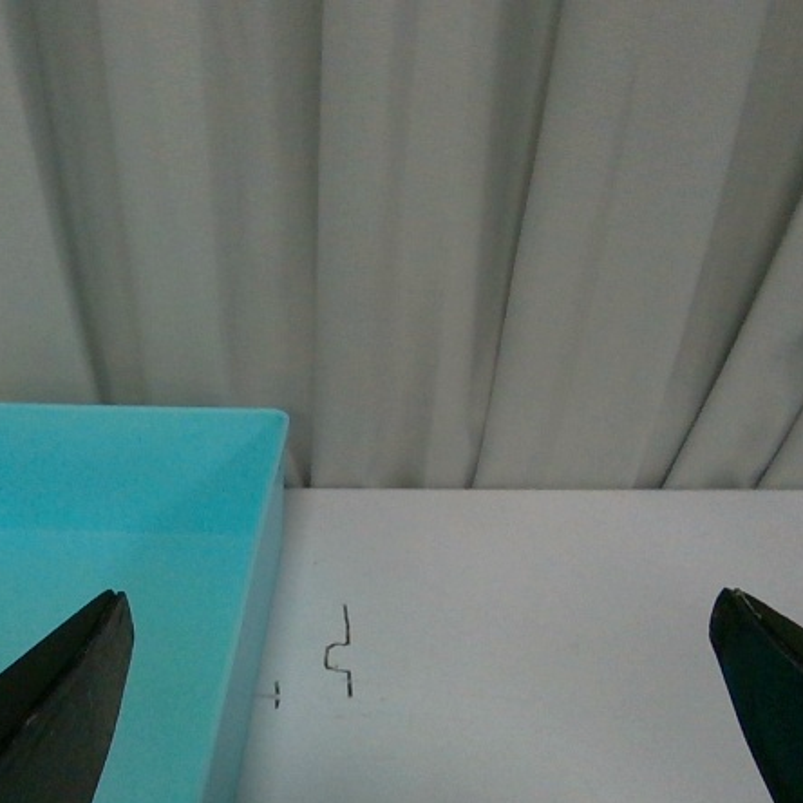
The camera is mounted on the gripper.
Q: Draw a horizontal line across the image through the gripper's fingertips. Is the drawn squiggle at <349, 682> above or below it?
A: In the image, the drawn squiggle at <349, 682> is below the gripper's fingertips.
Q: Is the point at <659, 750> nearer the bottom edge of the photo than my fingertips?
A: Yes.
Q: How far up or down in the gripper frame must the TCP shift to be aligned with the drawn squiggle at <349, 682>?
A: You need 254 mm down.
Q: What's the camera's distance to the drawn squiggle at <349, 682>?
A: Around 411 mm.
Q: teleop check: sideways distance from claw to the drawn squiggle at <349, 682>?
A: That's 7 mm left.
